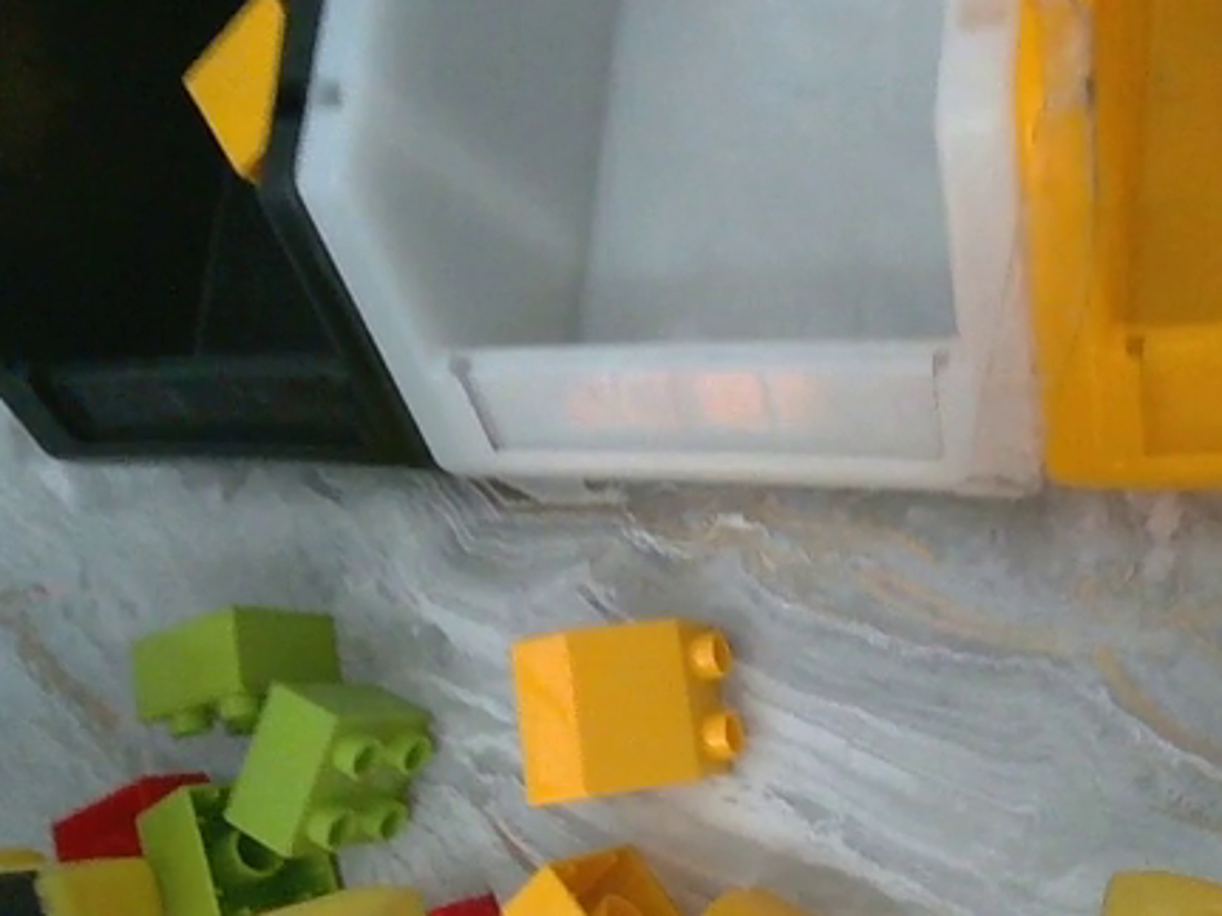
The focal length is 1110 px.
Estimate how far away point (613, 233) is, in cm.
25.5
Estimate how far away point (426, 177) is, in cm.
20.4
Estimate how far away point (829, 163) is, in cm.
23.6
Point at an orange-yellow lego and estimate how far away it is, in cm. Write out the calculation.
Location: (619, 704)
Opposite edges: (521, 722), (717, 695)
Span in the image = √((717 − 521)² + (722 − 695)²) = 198 px
Real span ≈ 3.9 cm
Distance from the camera = focal length × real span ÷ span in the image = 1110 × 3.9 ÷ 198 = 21.9 cm
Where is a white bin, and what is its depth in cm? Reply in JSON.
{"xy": [656, 180], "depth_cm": 25.2}
